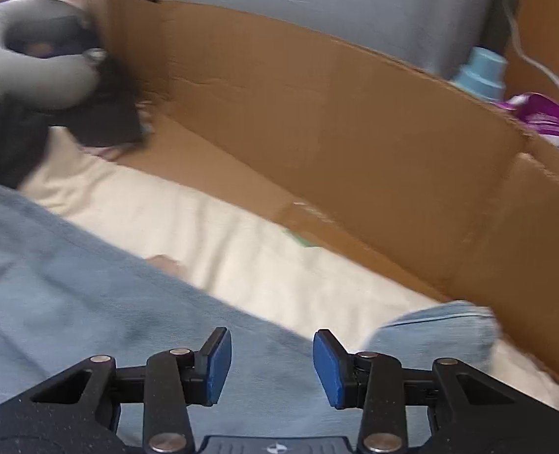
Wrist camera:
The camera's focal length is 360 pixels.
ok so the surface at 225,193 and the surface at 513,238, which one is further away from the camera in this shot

the surface at 225,193

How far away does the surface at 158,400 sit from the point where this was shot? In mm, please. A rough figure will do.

approx. 65 millimeters

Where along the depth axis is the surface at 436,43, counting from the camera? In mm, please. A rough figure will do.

approx. 331 millimeters

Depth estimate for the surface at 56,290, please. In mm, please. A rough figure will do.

approx. 293 millimeters

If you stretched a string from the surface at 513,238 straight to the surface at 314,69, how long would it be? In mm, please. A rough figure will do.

approx. 277 millimeters

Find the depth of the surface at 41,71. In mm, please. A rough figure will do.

approx. 410 millimeters

